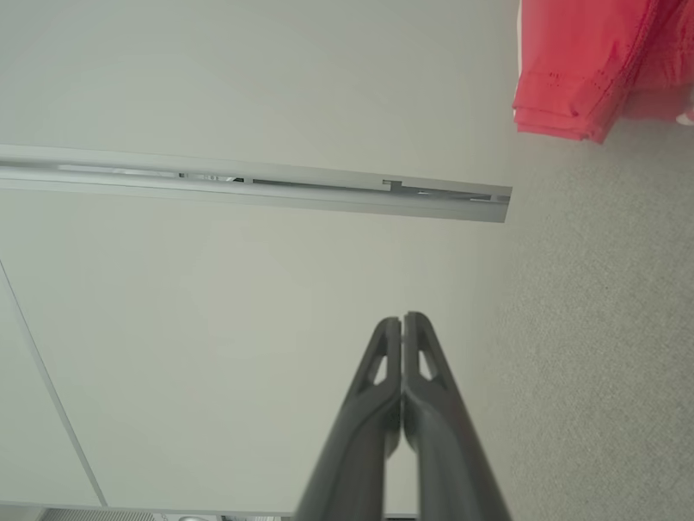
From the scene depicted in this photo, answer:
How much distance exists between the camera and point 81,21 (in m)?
0.511

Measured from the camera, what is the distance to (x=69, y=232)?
65.2 cm

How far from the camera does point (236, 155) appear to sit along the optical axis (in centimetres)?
57.4

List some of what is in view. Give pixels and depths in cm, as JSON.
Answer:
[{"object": "garment", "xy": [623, 30], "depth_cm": 15.8}]

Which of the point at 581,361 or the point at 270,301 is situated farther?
the point at 270,301

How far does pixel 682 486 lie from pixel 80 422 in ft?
3.155

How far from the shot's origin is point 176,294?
0.693 metres

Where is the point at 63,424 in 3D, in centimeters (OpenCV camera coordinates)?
(-53.6, 30.9, 85.9)

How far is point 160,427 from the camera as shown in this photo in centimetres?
84.7

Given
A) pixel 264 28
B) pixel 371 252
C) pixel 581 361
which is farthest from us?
pixel 371 252

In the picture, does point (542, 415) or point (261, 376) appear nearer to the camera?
point (542, 415)

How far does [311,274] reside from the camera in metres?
0.655

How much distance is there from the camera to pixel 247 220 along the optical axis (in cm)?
62.0

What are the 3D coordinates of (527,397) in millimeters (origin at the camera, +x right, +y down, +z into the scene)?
(156, 119, 354)

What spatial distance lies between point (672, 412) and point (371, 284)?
0.489 metres

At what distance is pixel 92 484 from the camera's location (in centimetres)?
94.8

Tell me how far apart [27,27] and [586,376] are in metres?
0.684

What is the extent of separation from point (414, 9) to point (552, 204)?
30.2cm
